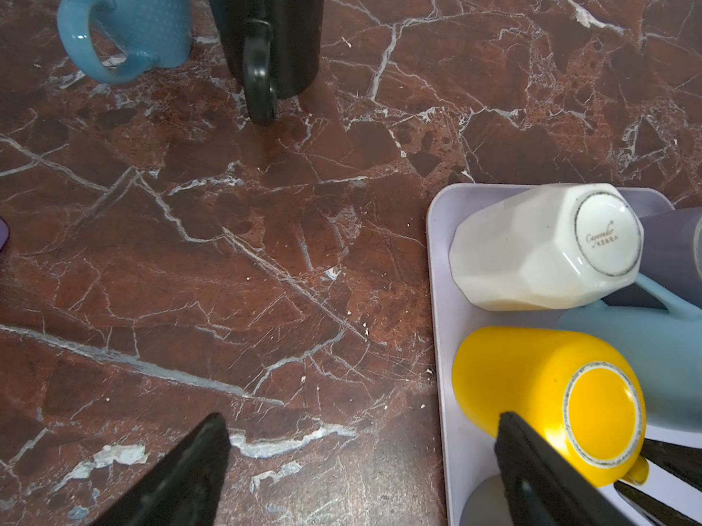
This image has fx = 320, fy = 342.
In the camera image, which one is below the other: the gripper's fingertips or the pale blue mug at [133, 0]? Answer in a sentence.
The gripper's fingertips appear below the pale blue mug at [133, 0] in the camera image.
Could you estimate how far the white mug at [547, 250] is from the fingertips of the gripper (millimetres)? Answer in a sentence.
Measured from the fingertips, the white mug at [547, 250] is 148 mm away.
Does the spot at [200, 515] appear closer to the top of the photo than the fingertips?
No.
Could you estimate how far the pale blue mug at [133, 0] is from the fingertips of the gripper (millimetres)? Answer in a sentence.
Measured from the fingertips, the pale blue mug at [133, 0] is 255 mm away.
